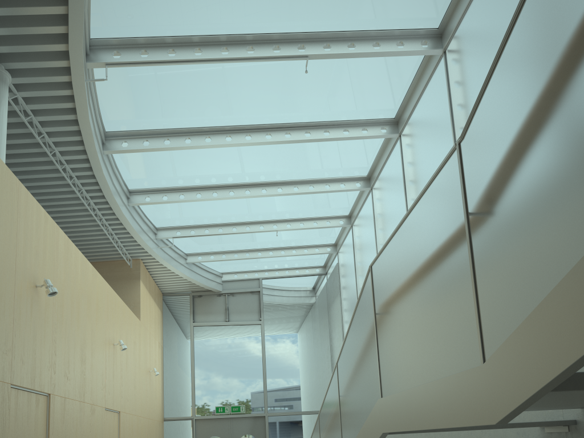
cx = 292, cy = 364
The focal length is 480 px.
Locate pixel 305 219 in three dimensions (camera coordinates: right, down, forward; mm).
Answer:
(298, -3210, 10787)

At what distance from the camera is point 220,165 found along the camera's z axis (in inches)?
323

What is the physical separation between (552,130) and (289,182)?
26.3 feet

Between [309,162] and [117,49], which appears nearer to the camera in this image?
[117,49]

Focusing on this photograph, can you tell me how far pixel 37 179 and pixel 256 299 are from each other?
7405mm

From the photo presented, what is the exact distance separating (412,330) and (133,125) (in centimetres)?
595

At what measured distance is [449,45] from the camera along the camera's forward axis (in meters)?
5.72

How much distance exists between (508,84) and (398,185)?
6.27 meters

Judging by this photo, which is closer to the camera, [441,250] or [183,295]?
[441,250]

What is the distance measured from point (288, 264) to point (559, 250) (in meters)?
12.5

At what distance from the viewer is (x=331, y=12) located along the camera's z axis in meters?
5.37

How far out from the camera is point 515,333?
5.66ft

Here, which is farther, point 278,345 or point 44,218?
point 278,345

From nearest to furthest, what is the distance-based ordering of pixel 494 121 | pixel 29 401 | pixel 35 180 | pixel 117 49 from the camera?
pixel 494 121 → pixel 29 401 → pixel 117 49 → pixel 35 180

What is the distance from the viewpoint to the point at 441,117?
6.01 meters

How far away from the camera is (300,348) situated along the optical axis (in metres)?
13.8

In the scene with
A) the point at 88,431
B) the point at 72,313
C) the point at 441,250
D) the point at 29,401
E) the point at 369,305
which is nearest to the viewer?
the point at 441,250

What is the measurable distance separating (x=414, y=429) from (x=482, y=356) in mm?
890

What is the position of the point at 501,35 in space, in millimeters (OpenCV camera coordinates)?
(1996, -3135, 4626)

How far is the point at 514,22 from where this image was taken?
1.70 meters

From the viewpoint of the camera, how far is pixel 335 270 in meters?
12.8

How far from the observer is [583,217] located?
1.39 m

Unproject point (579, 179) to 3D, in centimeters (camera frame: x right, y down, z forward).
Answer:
(83, -53, 140)
